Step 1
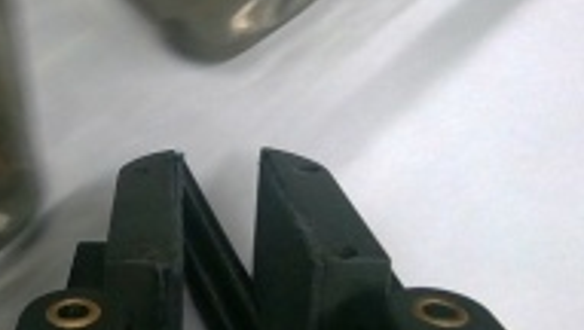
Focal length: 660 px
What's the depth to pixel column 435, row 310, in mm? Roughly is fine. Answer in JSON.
{"estimate_mm": 73}
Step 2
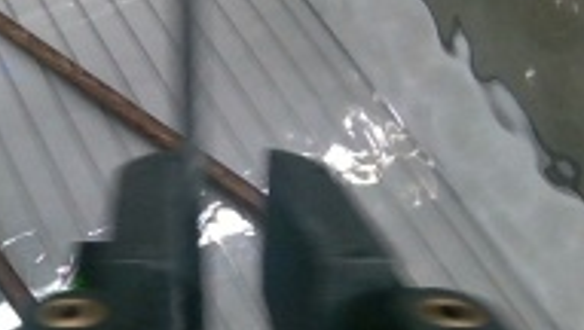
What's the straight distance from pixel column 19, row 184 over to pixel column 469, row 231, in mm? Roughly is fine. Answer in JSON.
{"estimate_mm": 127}
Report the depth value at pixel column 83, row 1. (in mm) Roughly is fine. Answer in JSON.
{"estimate_mm": 206}
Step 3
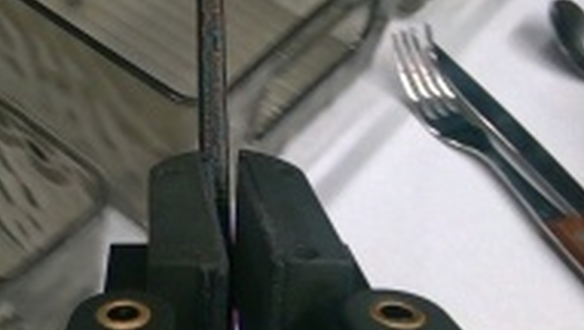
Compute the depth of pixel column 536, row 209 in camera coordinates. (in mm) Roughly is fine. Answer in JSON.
{"estimate_mm": 285}
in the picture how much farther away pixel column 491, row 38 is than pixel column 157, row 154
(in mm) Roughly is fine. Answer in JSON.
{"estimate_mm": 159}
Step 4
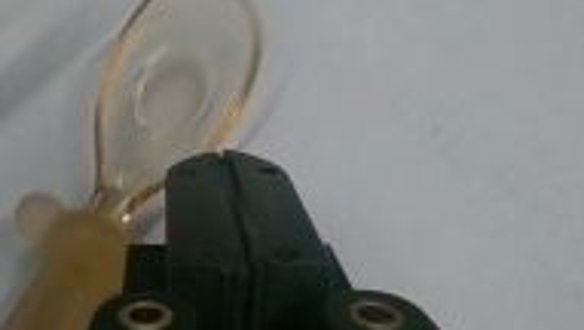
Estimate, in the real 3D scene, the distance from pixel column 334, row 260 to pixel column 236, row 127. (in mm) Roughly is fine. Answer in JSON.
{"estimate_mm": 54}
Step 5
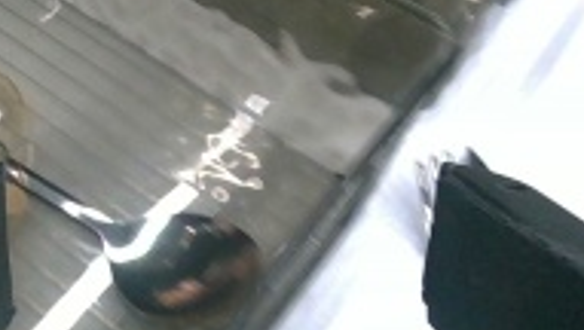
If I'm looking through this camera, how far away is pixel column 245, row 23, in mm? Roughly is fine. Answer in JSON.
{"estimate_mm": 211}
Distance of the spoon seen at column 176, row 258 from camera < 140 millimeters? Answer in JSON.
{"estimate": false}
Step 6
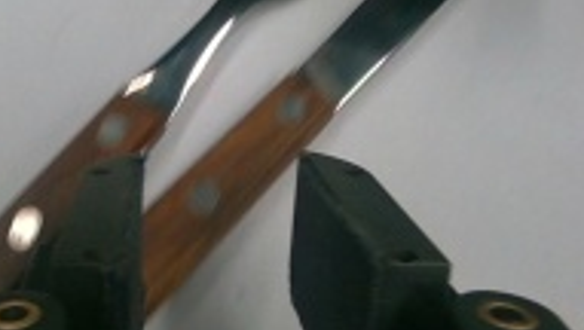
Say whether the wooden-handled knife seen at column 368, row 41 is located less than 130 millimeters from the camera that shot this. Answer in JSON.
{"estimate": false}
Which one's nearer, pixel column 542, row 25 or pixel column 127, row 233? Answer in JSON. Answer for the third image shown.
{"estimate": "pixel column 127, row 233"}
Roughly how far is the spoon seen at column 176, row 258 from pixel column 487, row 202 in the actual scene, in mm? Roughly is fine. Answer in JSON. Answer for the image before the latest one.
{"estimate_mm": 111}
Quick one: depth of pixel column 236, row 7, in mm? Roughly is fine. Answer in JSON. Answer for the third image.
{"estimate_mm": 333}
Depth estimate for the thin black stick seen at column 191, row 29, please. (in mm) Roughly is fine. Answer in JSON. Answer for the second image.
{"estimate_mm": 210}
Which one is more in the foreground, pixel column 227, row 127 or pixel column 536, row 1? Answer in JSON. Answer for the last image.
{"estimate": "pixel column 227, row 127"}
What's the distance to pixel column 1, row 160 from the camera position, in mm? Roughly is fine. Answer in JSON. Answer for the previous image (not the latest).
{"estimate_mm": 210}
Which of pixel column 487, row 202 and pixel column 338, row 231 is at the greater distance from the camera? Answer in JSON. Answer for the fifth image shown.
{"estimate": "pixel column 338, row 231"}
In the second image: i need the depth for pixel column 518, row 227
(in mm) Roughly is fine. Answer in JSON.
{"estimate_mm": 203}
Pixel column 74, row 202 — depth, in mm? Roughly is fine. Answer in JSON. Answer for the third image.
{"estimate_mm": 174}
